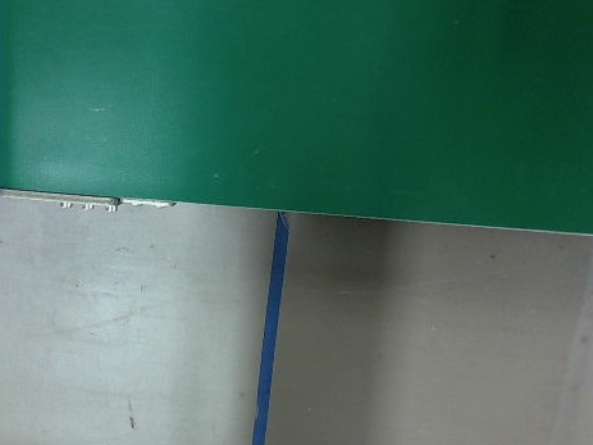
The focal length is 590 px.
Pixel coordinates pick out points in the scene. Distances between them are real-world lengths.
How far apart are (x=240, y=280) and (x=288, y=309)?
4.4 cm

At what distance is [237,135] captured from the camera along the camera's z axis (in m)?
0.365

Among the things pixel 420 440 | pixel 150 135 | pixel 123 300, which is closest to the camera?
pixel 150 135

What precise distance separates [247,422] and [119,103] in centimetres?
26.5

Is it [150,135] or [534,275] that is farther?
[534,275]

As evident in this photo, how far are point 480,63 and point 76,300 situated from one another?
1.071 ft

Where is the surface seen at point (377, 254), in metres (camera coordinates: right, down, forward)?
(0.061, 0.024, 0.455)

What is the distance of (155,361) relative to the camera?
0.453m

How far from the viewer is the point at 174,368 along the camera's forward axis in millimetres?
455

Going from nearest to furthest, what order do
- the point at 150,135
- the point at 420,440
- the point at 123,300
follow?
1. the point at 150,135
2. the point at 123,300
3. the point at 420,440

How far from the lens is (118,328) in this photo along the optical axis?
447 millimetres

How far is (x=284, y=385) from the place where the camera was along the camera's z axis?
1.523 feet

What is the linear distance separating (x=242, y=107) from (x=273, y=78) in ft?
0.082

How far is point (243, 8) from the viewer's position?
13.99 inches

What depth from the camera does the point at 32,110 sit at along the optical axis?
0.353 meters

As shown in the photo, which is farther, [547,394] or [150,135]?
[547,394]

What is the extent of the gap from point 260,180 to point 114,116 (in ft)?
0.318

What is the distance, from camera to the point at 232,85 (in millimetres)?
361

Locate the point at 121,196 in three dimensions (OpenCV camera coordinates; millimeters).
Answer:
(-109, -16, 363)

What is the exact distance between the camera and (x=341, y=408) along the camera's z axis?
1.545 ft

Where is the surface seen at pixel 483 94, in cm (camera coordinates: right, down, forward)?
(11.3, -7.8, 37.4)

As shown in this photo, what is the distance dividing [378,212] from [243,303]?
137 millimetres
